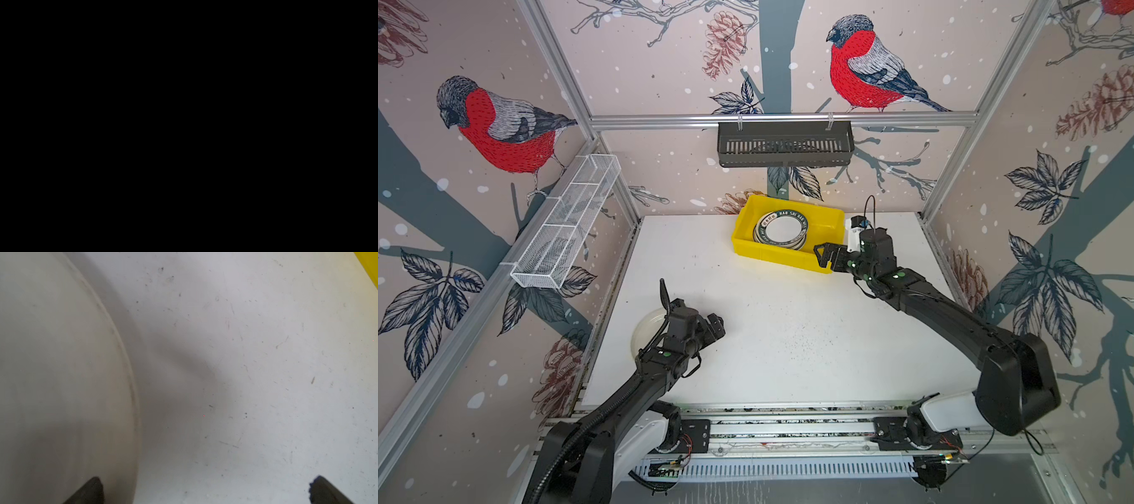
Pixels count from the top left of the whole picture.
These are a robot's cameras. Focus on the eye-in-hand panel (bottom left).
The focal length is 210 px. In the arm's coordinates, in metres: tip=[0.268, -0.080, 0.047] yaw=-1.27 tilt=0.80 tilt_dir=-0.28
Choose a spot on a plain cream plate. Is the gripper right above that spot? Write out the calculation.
Plain cream plate: at (3, 361)
Spot straight below the gripper: (172, 467)
Offset right in the image ≈ -0.082 m
Offset up in the image ≈ 0.053 m
Image right, in the arm's axes = (cos(yaw), sin(yaw)) = (cos(-1.27), sin(-1.27)) = (0.296, -0.955)
Image up, in the arm's axes = (-sin(yaw), cos(yaw)) = (0.955, 0.296)
Move = offset right * image right + offset up * image up = -0.082 * (0.296, -0.955) + 0.053 * (0.955, 0.296) = (0.026, 0.094) m
New position = tip + move = (0.268, -0.080) + (0.026, 0.094) = (0.294, 0.014) m
Distance to move = sqrt(0.026^2 + 0.094^2) = 0.098 m
Lined up (within 0.02 m)? 0.098 >= 0.02, so no
